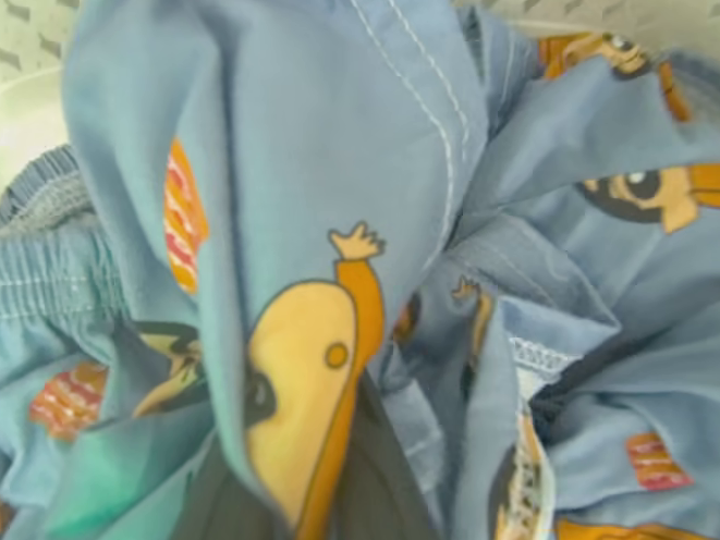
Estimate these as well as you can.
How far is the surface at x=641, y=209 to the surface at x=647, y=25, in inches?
2.2

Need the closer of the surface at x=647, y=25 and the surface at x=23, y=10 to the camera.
surface at x=23, y=10

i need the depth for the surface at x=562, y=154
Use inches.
5.0

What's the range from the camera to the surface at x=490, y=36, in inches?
5.3

